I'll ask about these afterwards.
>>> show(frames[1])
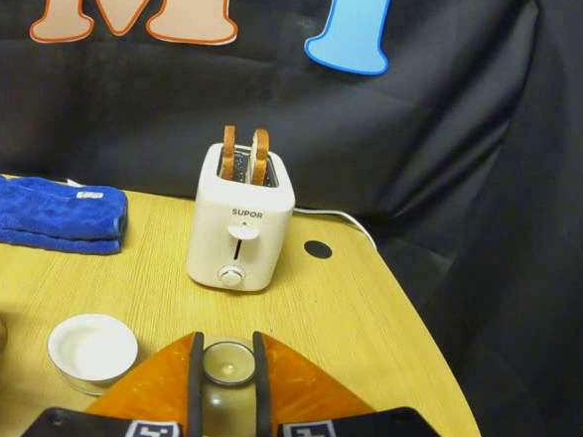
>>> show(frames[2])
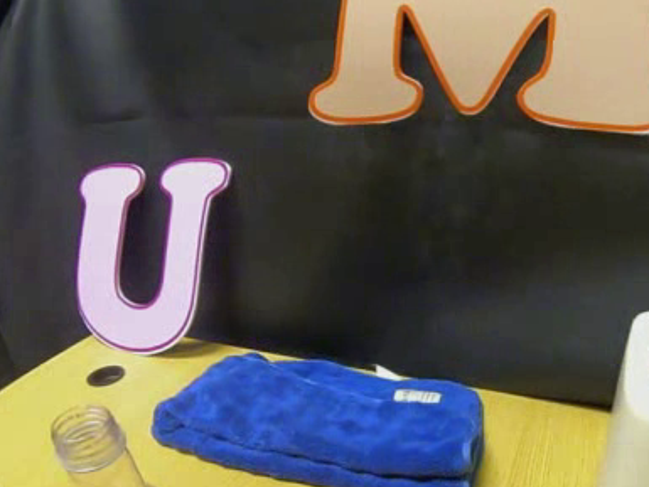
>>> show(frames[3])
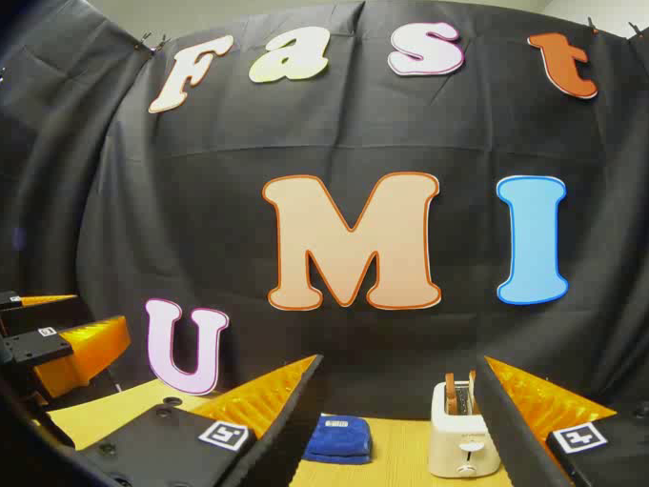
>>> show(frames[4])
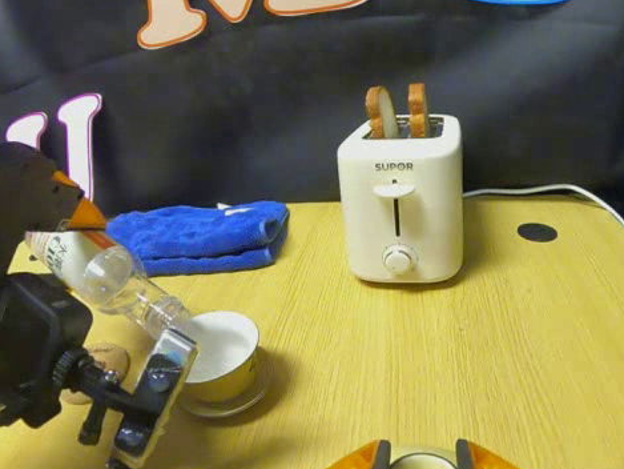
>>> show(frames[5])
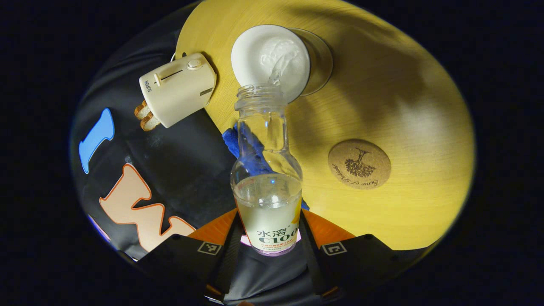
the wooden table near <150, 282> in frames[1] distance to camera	406 mm
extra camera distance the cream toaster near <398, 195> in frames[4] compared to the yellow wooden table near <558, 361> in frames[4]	88 mm
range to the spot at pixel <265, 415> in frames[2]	522 mm
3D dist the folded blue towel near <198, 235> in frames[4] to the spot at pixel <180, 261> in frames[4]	58 mm
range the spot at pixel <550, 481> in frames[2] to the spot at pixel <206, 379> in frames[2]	381 mm
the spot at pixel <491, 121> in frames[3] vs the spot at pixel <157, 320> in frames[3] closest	The spot at pixel <491, 121> in frames[3]
